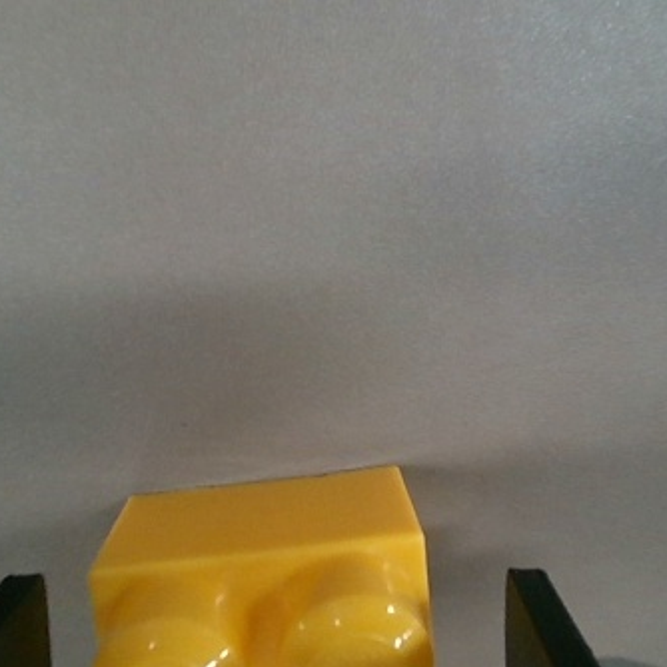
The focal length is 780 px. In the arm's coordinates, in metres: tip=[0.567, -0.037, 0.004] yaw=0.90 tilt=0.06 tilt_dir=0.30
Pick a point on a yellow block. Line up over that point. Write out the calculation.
Yellow block: pixel (264, 618)
Going straight down, the gripper lands at: (281, 586)
Error right in the picture ≈ -0.003 m
Error up in the picture ≈ 0.005 m (measured in the arm's xy plane; from this camera angle, the point appears below the landing spot)
Picture right, in the arm's axes = (cos(yaw), sin(yaw)) = (cos(0.90), sin(0.90)) = (0.622, 0.783)
Picture up, in the arm's axes = (-sin(yaw), cos(yaw)) = (-0.783, 0.622)
Move = error right × picture right + error up × picture up = -0.003 × (0.622, 0.783) + 0.005 × (-0.783, 0.622) = (-0.006, 0.001) m
Goal = tip + move = (0.567, -0.037) + (-0.006, 0.001) = (0.561, -0.036) m
Distance to move = √((-0.006)² + 0.001²) = 0.006 m
Lined up before the move (within 0.02 m)? 0.006 < 0.02, so yes
